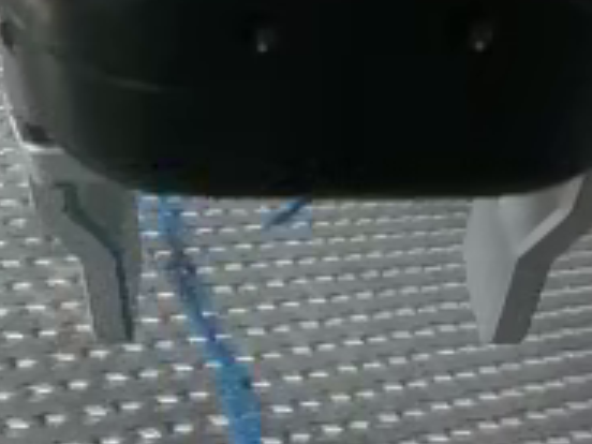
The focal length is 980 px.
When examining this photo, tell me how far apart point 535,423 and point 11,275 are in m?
0.222

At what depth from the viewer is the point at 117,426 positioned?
1.078ft

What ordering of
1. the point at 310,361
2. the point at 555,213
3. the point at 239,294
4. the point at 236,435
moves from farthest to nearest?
the point at 239,294 → the point at 310,361 → the point at 236,435 → the point at 555,213

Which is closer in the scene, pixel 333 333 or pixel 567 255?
pixel 333 333

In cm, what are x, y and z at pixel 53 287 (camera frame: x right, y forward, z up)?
(-9.6, 38.1, -2.6)

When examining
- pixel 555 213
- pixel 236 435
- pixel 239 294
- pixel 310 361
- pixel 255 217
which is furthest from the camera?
pixel 255 217

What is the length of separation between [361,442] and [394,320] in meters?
0.088

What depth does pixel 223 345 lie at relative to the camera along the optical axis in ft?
1.266

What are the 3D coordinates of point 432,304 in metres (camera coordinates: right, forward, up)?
(0.064, 0.463, -0.039)

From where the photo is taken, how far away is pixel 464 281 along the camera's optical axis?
49.1 centimetres

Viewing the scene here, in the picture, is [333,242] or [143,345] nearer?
[143,345]

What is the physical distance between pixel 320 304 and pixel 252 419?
0.298ft

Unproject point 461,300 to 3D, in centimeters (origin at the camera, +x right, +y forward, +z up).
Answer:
(7.9, 47.4, -3.8)

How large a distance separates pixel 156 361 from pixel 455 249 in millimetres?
209

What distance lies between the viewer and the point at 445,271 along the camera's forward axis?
19.45 inches

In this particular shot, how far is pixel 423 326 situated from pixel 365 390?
2.59 inches

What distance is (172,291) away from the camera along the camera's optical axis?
40.5 cm

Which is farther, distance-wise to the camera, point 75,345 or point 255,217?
point 255,217

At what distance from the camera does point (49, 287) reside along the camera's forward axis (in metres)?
0.381

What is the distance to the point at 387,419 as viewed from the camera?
37.9cm

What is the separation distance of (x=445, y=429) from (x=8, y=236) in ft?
0.638

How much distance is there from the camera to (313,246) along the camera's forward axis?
473 mm

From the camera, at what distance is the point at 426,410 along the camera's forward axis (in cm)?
39.2
